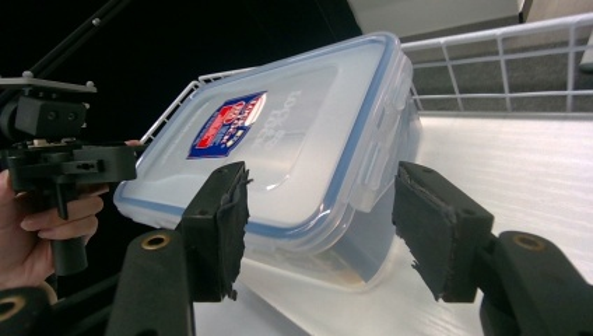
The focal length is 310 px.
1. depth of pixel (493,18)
138.5 cm, roughly.
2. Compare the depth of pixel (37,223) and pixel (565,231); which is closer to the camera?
Pretty sure it's pixel (565,231).
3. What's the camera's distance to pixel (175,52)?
Somewhere near 113.5 cm.
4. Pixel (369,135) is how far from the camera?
I'd say 12.3 cm.
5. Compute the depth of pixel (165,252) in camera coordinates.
I'd say 6.6 cm.
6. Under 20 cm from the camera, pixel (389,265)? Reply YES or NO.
YES
